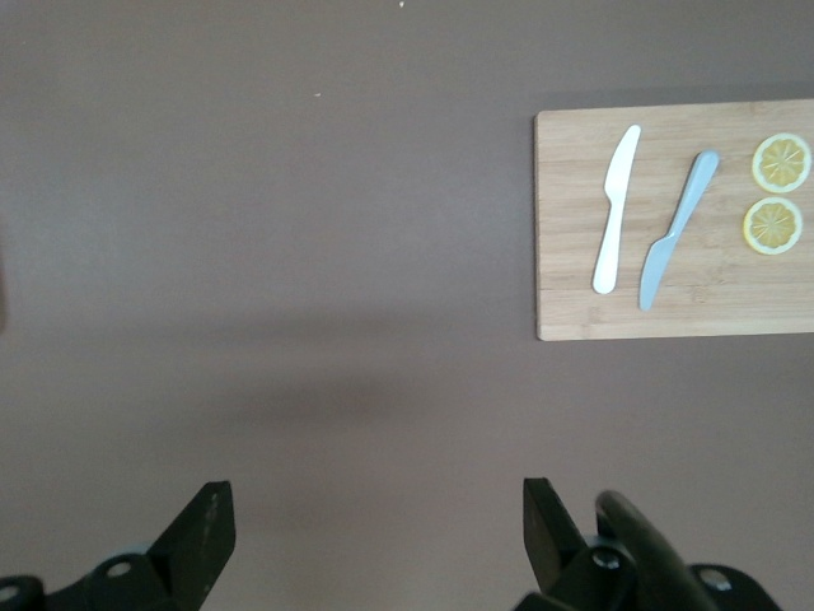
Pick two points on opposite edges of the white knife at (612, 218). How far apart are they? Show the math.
Actual size ≈ 16.7 cm
Endpoints: (600, 293), (627, 130)
Apparent size = √((627 - 600)² + (293 - 130)²) = 165 px
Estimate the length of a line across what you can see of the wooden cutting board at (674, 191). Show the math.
Actual size ≈ 23.4 cm
Endpoints: (672, 106), (679, 335)
Apparent size = √((679 - 672)² + (335 - 106)²) = 229 px
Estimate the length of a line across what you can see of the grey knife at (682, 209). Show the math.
Actual size ≈ 16.4 cm
Endpoints: (640, 300), (710, 150)
Apparent size = √((710 - 640)² + (300 - 150)²) = 166 px
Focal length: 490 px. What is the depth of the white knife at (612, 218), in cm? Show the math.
Distance = focal length · actual size / apparent size = 490 · 16.7 / 165 = 49.6 cm
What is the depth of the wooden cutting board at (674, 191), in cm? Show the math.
Distance = focal length · actual size / apparent size = 490 · 23.4 / 229 = 50.1 cm
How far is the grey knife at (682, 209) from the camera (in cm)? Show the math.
Distance = focal length · actual size / apparent size = 490 · 16.4 / 166 = 48.4 cm
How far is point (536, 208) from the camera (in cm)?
51.0
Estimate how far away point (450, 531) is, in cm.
55.9
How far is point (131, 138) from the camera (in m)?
0.528
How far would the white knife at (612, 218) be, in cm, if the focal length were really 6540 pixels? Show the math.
Distance = focal length · actual size / apparent size = 6540 · 16.7 / 165 = 661.9 cm
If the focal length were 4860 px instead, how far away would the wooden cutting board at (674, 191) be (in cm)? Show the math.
Distance = focal length · actual size / apparent size = 4860 · 23.4 / 229 = 496.6 cm
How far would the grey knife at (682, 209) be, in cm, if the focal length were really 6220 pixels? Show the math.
Distance = focal length · actual size / apparent size = 6220 · 16.4 / 166 = 614.5 cm
